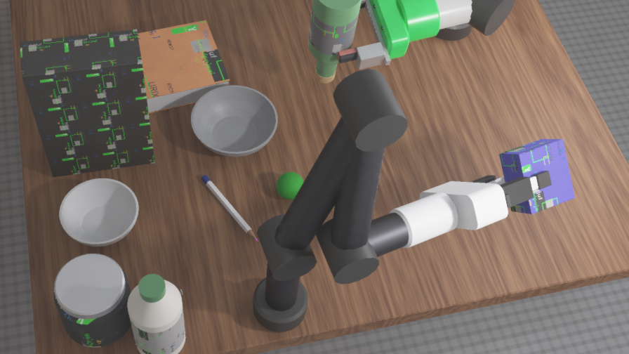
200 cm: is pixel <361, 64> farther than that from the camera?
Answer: Nope.
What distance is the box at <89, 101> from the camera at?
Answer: Around 107.8 cm.
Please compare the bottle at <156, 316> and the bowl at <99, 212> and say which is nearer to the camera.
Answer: The bottle, by the look of it.
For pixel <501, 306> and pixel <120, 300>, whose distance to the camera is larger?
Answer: It would be pixel <501, 306>.
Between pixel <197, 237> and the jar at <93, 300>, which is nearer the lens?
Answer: Going with the jar at <93, 300>.
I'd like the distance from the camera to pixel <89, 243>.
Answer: Maybe 109.6 cm.
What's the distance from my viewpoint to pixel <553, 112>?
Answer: That's 134.0 cm.
